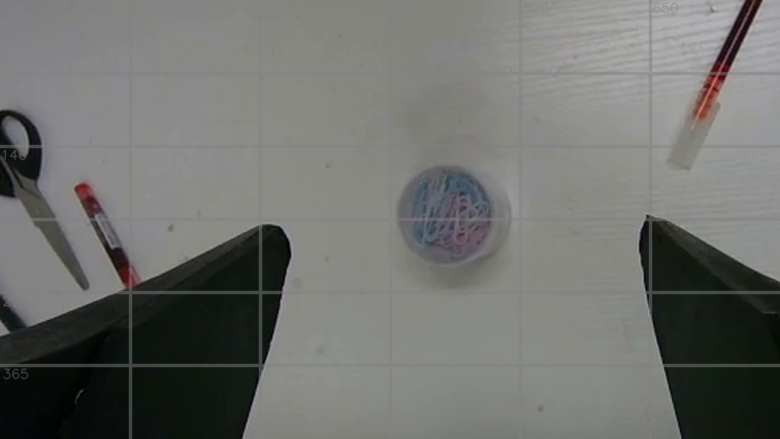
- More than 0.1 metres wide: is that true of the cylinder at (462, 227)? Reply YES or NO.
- NO
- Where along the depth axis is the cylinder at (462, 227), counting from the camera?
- Roughly 0.351 metres
